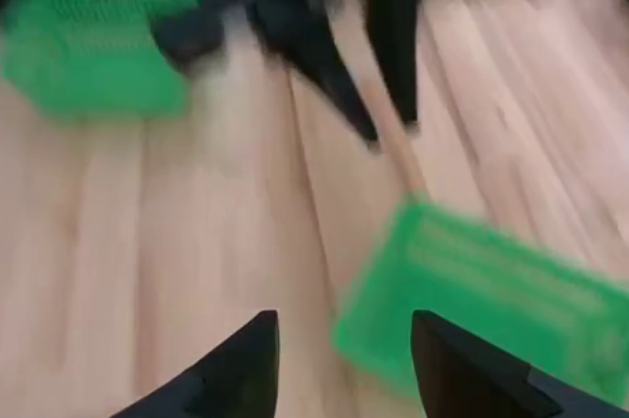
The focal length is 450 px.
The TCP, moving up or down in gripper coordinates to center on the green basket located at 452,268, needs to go 70 millimeters down.
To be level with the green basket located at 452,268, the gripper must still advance 204 millimeters.
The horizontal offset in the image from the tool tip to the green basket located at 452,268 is 92 millimeters right.
